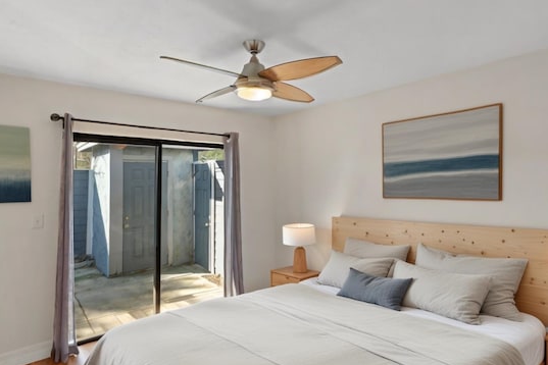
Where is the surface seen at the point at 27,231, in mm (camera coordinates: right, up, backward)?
(-2122, -427, -3089)

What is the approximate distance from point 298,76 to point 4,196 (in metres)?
2.59

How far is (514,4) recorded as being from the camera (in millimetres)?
1953

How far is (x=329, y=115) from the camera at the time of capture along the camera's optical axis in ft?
13.5

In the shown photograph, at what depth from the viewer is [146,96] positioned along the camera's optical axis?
3728 mm

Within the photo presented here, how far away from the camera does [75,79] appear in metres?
3.14

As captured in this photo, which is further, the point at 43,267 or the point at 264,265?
the point at 264,265

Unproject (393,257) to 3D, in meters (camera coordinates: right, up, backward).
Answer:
(1.08, -0.68, -3.22)

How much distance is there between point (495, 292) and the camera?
250 cm

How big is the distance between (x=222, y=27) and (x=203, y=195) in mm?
2499

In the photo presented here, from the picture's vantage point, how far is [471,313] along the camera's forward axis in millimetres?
2332

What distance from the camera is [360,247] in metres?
3.54

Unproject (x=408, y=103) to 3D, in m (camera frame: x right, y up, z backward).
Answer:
(1.27, 0.75, -3.40)

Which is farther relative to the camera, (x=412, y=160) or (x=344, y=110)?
(x=344, y=110)

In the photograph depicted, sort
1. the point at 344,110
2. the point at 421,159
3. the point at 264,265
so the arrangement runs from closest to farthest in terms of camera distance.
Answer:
the point at 421,159, the point at 344,110, the point at 264,265

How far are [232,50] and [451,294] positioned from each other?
7.47ft

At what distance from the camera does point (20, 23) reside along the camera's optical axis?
2.14 m

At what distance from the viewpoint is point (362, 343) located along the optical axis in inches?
79.4

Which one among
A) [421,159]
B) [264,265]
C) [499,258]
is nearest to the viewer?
[499,258]

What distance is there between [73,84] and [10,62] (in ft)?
1.89

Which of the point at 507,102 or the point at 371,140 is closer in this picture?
the point at 507,102

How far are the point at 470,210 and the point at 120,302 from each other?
356cm

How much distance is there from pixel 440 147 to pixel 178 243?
2.95m
